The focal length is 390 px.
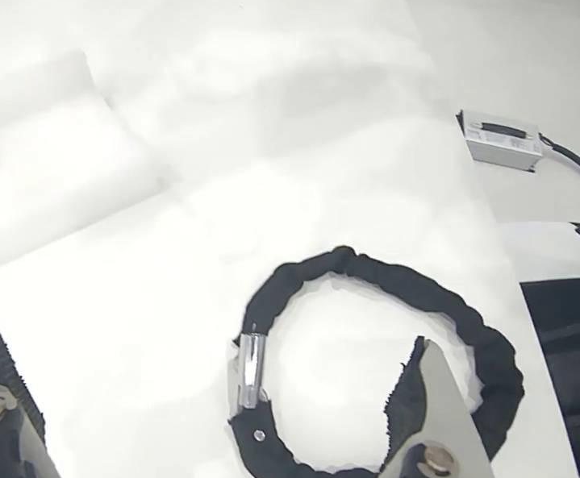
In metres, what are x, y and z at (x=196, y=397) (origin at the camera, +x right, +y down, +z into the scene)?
(-0.066, 0.115, 0.264)

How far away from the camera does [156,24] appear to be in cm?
49.4

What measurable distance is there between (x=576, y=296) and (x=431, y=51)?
125.2cm

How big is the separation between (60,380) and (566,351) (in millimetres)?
787

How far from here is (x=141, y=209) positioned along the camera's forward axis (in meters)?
0.346

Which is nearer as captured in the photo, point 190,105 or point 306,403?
point 306,403

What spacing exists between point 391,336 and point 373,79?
30.4 cm

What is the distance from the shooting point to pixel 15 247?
291mm

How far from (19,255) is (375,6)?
1.735 ft

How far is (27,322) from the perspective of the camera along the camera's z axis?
26.7cm

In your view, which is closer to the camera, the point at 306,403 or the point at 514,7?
the point at 306,403

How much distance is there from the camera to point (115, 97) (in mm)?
419

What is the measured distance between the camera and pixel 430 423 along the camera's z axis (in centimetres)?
9.5

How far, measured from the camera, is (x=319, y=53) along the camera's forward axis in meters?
0.505

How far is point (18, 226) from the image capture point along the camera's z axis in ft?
0.922

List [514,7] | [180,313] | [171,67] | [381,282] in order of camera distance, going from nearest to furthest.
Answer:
[180,313] < [381,282] < [171,67] < [514,7]

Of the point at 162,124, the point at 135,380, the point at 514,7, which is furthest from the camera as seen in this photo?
the point at 514,7

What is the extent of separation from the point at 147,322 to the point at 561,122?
5.688 feet

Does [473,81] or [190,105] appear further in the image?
[473,81]

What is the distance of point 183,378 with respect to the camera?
0.270m

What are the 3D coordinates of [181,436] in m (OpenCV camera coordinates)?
(-0.073, 0.138, 0.247)

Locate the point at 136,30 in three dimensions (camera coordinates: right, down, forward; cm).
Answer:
(-18.5, -25.6, 48.4)

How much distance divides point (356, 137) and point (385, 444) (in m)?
0.296
